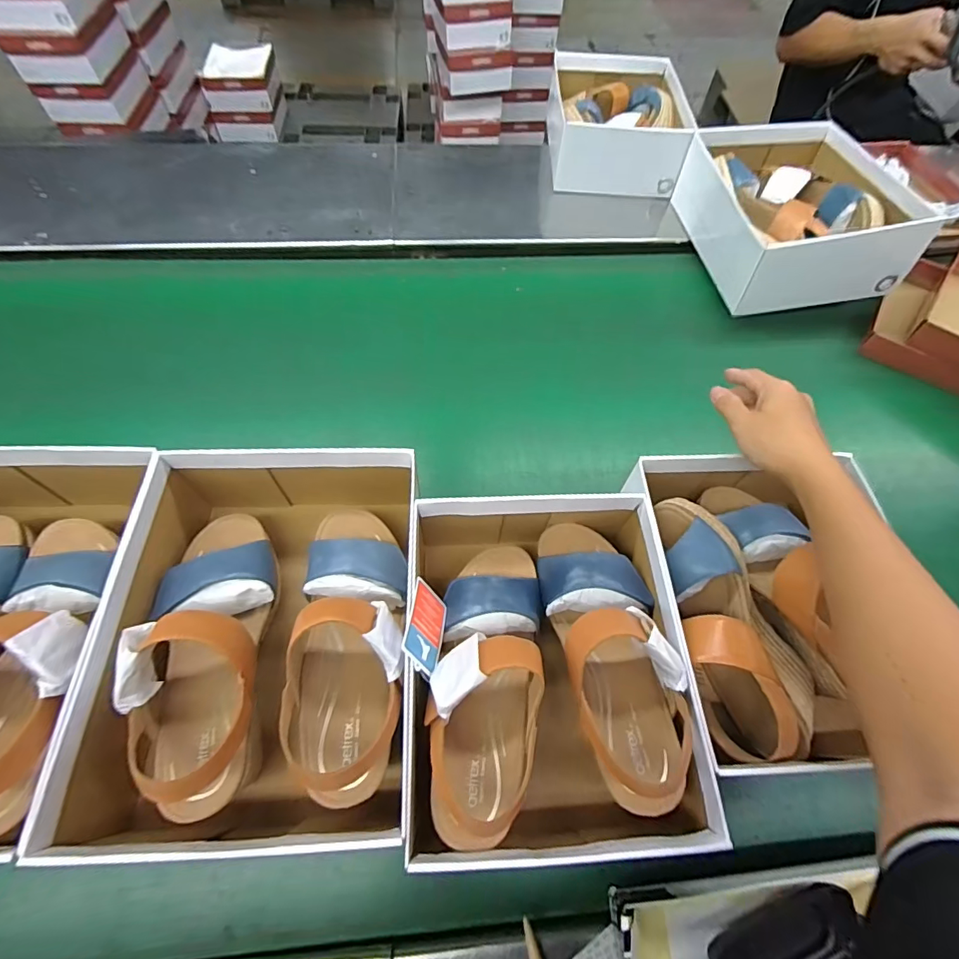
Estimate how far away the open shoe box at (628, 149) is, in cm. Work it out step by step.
Edges: (546, 126), (696, 126)
True span: about 26.7 cm
Span in pixels = 696 - 546 = 150 px
Focal length: about 480 px
Depth = focal length * true span / span in pixels = 480 * 26.7 / 150 = 85.4 cm
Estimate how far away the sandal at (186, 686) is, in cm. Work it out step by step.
Edges: (219, 516), (186, 824)
True span: about 25.0 cm
Span in pixels = sqrt((219 - 186)^2 + (824 - 516)^2) = 310 px
Depth = focal length * true span / span in pixels = 480 * 25.0 / 310 = 38.7 cm
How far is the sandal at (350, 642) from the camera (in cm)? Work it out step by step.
Edges: (363, 510), (331, 810)
True span: about 24.4 cm
Span in pixels = sqrt((363 - 331)^2 + (810 - 510)^2) = 302 px
Depth = focal length * true span / span in pixels = 480 * 24.4 / 302 = 38.8 cm
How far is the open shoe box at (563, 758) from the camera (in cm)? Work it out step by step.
Edges: (566, 494), (566, 865)
True span: about 32.0 cm
Span in pixels = 865 - 494 = 371 px
Depth = focal length * true span / span in pixels = 480 * 32.0 / 371 = 41.4 cm
